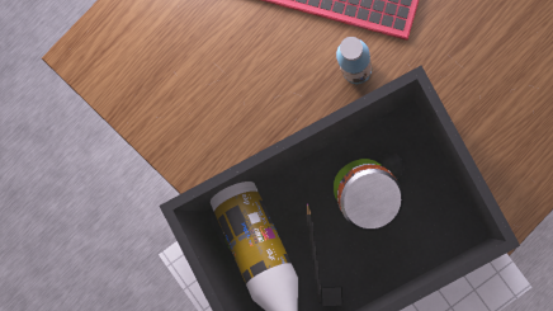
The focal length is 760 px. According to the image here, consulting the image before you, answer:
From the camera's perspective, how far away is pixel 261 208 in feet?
3.397

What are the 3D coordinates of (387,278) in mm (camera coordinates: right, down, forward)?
(163, 181, 1107)

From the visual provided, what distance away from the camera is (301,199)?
1.137 m

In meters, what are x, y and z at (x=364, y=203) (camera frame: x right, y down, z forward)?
(0.116, 0.063, 0.996)

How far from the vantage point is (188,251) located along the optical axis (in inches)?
38.83

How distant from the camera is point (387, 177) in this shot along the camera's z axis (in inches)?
38.98

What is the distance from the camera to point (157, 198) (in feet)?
6.677

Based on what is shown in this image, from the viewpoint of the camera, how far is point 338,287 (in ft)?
3.604

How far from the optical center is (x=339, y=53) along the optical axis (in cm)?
103.6

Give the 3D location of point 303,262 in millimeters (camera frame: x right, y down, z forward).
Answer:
(41, 158, 1129)

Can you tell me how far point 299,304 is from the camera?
112.5 cm

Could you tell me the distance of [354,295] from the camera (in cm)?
111.3
